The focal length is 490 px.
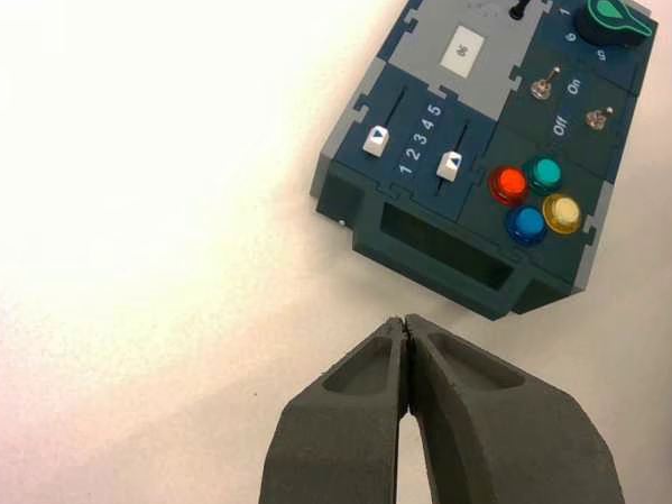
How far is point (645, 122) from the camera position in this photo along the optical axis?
524 mm

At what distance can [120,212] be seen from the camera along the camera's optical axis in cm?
40.9

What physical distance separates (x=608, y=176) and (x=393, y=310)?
0.213 metres

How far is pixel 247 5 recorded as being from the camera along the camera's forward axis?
485 mm

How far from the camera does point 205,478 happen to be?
36.3 cm

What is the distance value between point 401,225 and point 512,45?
0.656ft

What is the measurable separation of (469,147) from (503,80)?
78 mm

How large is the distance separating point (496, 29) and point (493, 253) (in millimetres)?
210

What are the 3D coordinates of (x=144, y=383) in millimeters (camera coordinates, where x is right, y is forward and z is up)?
(-143, 376, -99)

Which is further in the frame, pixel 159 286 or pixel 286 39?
pixel 286 39

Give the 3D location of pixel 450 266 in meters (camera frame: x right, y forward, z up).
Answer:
(0.090, 0.377, -0.012)

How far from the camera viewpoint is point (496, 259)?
35.2 centimetres

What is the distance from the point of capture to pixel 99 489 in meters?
0.352

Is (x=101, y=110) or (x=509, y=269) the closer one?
(x=509, y=269)

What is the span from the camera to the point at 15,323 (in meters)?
0.375

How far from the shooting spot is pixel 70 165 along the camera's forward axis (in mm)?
414

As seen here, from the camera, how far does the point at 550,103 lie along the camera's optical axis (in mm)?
402

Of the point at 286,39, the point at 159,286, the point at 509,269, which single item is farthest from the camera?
the point at 286,39

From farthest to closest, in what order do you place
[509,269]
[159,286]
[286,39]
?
[286,39] → [159,286] → [509,269]

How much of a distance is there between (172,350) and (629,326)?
41.6cm

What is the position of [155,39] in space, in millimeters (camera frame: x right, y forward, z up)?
(-165, 459, 196)

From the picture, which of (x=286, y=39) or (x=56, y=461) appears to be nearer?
(x=56, y=461)

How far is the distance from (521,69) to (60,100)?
15.58 inches
